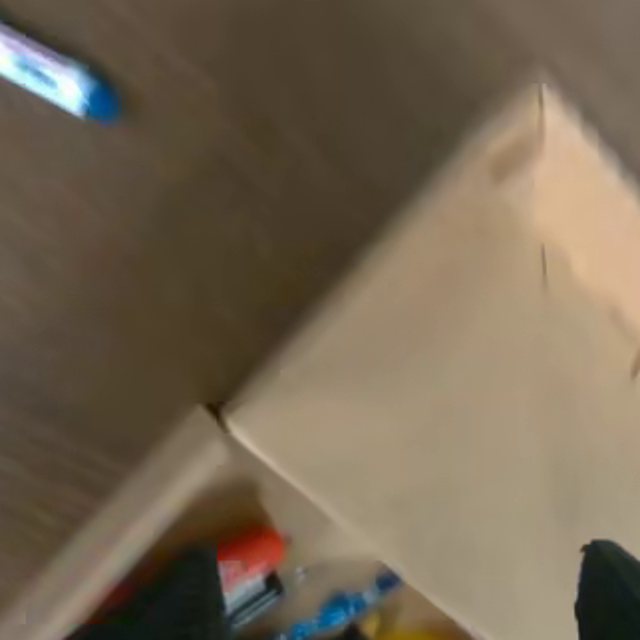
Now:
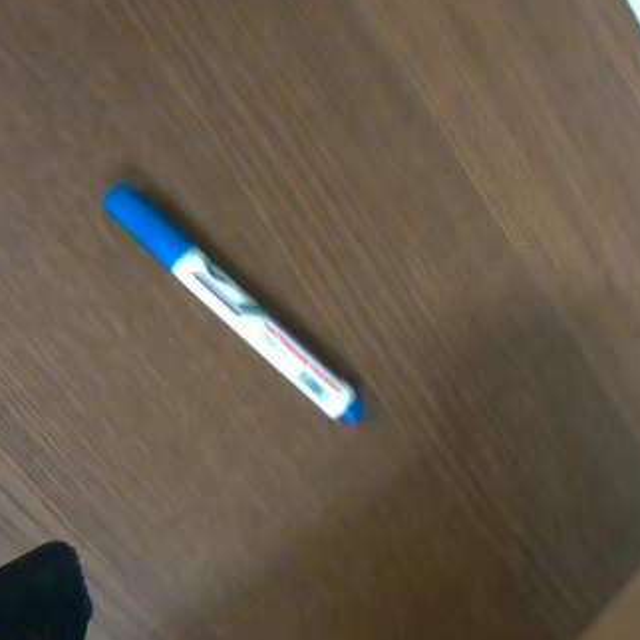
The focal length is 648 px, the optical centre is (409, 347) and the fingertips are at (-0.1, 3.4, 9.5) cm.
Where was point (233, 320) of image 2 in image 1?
out of view
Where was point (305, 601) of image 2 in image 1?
[118, 325]
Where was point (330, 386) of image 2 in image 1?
[56, 73]
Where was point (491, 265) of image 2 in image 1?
out of view
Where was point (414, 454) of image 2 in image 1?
[202, 147]
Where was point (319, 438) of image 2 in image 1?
[68, 138]
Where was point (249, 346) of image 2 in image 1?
out of view
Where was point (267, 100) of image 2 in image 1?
out of view
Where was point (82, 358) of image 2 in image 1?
out of view
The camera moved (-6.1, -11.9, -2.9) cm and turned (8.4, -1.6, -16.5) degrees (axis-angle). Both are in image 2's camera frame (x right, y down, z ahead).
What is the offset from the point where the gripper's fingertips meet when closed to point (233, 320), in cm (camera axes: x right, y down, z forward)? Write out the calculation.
Same point in image 1: out of view, so can't triangulate
Estimated depth ≈ 27.7 cm
Right of the camera = (x - centre x) * depth / focal length = (233 - 409) * 27.7 / 648 = -7.5 cm
Down from the camera = (y - centre y) * depth / focal length = (320 - 347) * 27.7 / 648 = -1.2 cm
Offset = (right, down, depth) - fingertips = (-7.5, -1.2, 27.7) - (-0.1, 3.4, 9.5) = (-7.4, -4.6, 18.2) cm
Would closing now pinch that exact spot? no
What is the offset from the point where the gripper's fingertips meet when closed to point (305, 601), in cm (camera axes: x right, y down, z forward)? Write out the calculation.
Same point in image 1: (118, 325)
Lens distortion: small
Corrected for the turn = (118, 325) rotated by (-8.4, 1.6, 16.5) degrees = (145, 340)
Disparity in y = 340 - 601 = -261 px
Pixels from centre = 340 - 347 = -7 px
Depth = (focal length * move down - pixels from centre * move ahead) / disparity = (648 * (-11.9) - (-7) * (-2.9)) / (-261) = (-7711.2 - 20.3) / (-261) = -7731.5 / (-261) = 29.6 cm
Right of the camera = (x - centre x) * depth / focal length = (305 - 409) * 29.6 / 648 = -4.8 cm
Down from the camera = (y - centre y) * depth / focal length = (601 - 347) * 29.6 / 648 = 11.6 cm
Offset = (right, down, depth) - fingertips = (-4.8, 11.6, 29.6) - (-0.1, 3.4, 9.5) = (-4.7, 8.2, 20.1) cm
Would closing now pinch that exact spot? no
